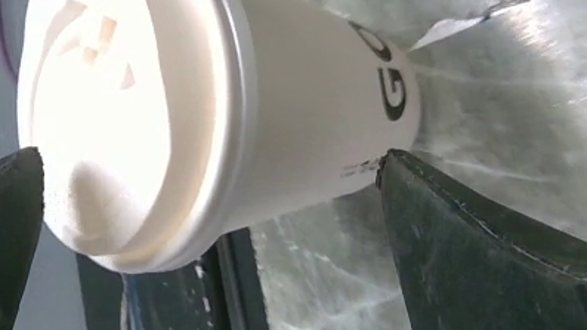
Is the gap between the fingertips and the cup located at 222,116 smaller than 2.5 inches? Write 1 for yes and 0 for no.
1
